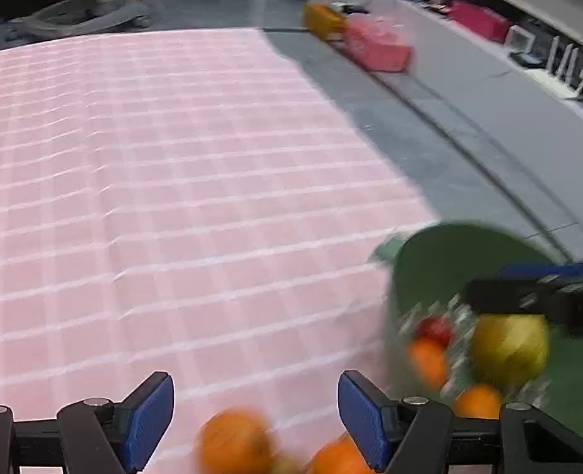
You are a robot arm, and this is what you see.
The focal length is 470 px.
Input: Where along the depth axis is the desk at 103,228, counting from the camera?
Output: I'd say 39 centimetres.
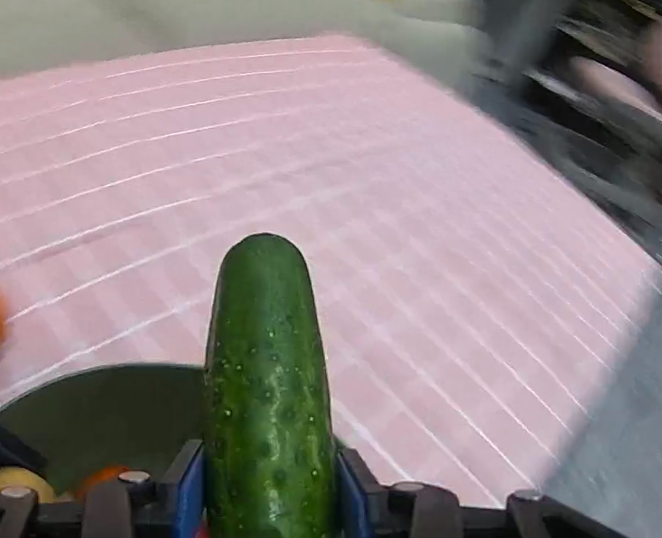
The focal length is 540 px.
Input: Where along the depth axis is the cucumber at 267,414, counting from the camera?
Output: I'd say 12 centimetres.
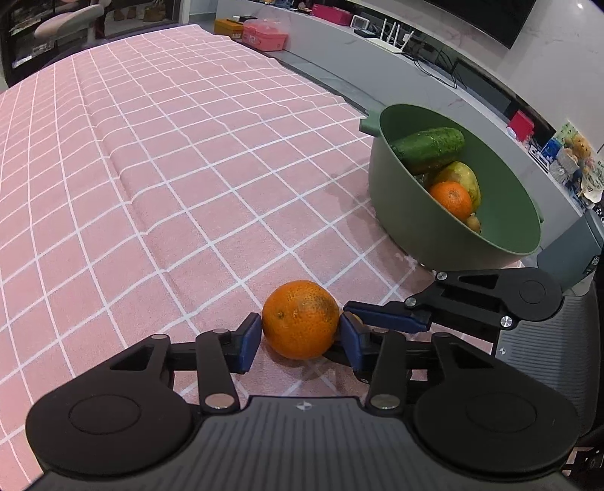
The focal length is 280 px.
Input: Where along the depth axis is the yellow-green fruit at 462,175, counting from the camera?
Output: I'd say 25 centimetres.
